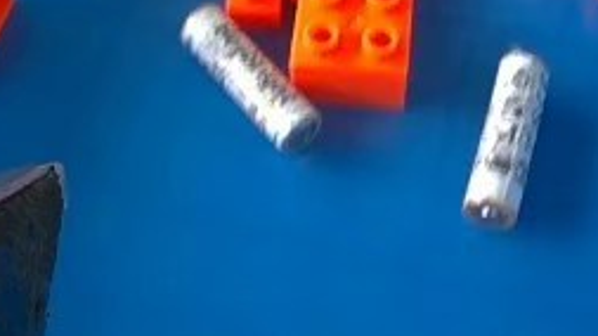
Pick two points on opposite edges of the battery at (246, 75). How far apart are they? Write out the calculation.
Real size ≈ 4.7 cm
Endpoints: (189, 15), (308, 140)
Apparent size = √((308 − 189)² + (140 − 15)²) = 173 px
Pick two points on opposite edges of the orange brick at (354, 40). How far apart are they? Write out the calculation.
Real size ≈ 2.9 cm
Endpoints: (295, 37), (411, 44)
Apparent size = √((411 − 295)² + (44 − 37)²) = 116 px
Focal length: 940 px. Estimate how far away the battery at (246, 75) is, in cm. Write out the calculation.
Distance = focal length × real size ÷ apparent size = 940 × 4.7 ÷ 173 = 25.5 cm
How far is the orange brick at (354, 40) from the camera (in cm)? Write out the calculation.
Distance = focal length × real size ÷ apparent size = 940 × 2.9 ÷ 116 = 23.5 cm
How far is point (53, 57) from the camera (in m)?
0.259
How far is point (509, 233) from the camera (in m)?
0.228
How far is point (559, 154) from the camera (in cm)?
23.9
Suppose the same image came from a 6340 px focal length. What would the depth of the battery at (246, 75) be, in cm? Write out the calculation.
Distance = focal length × real size ÷ apparent size = 6340 × 4.7 ÷ 173 = 172.2 cm
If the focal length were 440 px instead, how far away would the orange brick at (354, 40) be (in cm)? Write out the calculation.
Distance = focal length × real size ÷ apparent size = 440 × 2.9 ÷ 116 = 11.0 cm
